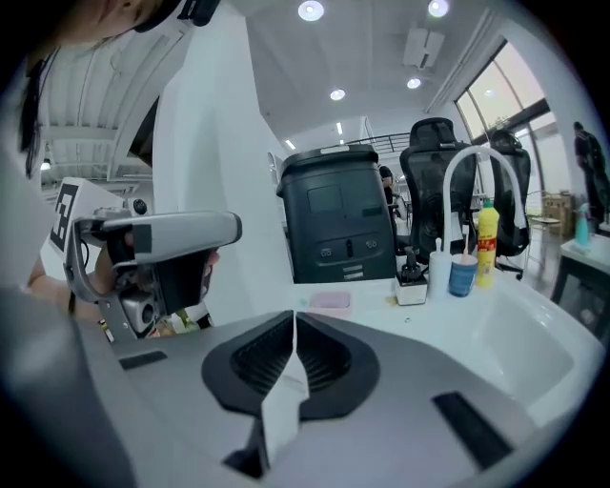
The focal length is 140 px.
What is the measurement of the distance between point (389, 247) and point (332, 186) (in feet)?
1.366

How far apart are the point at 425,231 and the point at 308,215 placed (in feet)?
2.210

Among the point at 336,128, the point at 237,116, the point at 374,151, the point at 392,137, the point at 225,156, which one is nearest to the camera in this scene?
the point at 225,156

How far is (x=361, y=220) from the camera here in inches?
25.06

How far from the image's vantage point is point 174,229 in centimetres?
7.7

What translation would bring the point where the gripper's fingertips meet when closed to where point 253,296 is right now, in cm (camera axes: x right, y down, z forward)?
(-10.6, 7.6, 21.7)

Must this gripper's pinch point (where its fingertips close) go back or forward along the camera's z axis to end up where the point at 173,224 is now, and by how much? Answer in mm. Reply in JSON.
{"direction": "back", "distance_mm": 30}

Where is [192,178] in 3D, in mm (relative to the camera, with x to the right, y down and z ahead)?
(-269, -160, 290)

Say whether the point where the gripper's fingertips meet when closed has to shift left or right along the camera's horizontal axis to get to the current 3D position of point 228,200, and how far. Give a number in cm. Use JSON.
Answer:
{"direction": "left", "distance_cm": 14.9}

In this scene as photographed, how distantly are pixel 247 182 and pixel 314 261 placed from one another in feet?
1.516

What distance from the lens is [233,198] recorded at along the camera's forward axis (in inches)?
11.91

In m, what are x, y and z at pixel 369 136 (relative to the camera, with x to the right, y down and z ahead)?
(2.364, -3.658, 4.012)

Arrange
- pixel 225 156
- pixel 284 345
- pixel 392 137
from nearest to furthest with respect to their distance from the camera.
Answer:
1. pixel 284 345
2. pixel 225 156
3. pixel 392 137

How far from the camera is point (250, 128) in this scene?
1.248 feet

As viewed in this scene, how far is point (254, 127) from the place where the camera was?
0.408 meters

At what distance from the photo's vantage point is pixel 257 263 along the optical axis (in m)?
0.359

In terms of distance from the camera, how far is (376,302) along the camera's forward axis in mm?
328

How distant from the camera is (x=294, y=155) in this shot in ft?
1.876

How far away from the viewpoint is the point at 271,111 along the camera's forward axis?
12.075 feet

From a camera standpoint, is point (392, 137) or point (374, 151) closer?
point (374, 151)

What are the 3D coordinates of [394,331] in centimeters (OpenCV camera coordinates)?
(19.2, 18.1, 23.7)

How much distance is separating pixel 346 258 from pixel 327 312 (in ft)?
1.236

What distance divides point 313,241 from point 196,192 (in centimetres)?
50.0

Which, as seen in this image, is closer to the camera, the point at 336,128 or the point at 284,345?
the point at 284,345

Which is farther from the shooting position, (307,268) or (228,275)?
(307,268)

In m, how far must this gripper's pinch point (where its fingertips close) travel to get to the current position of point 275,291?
0.333

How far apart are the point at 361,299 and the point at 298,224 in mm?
437
